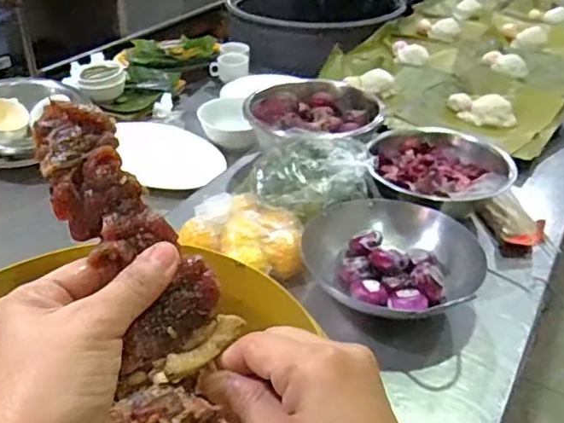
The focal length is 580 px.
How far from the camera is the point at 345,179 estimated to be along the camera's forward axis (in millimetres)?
952

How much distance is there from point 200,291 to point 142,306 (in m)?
0.03

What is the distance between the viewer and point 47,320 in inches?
9.44

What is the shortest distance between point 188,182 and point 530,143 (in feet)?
2.44

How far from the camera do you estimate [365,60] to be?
165.1 cm

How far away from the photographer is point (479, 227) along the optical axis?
3.349ft

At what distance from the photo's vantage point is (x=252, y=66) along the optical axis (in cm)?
181.9

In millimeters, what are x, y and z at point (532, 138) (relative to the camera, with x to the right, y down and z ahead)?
(549, -160, 1308)

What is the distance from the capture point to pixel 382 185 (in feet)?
3.33

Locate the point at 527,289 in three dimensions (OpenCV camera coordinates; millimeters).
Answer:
(373, 119, 908)

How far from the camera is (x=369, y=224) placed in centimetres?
91.5

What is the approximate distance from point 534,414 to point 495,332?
113.3 cm

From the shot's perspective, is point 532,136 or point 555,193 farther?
point 532,136

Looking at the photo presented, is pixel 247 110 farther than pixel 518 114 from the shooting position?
No

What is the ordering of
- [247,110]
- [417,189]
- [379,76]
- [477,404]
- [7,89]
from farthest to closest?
[379,76] > [7,89] > [247,110] > [417,189] > [477,404]

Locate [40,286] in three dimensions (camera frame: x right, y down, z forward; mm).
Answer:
(-111, 35, 264)

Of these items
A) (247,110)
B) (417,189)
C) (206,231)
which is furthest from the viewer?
(247,110)

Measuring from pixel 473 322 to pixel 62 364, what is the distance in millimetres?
705

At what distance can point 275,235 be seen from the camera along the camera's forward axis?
2.902 ft

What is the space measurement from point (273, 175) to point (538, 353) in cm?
136.6

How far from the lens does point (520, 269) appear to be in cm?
94.2

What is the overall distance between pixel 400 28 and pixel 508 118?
62.7cm
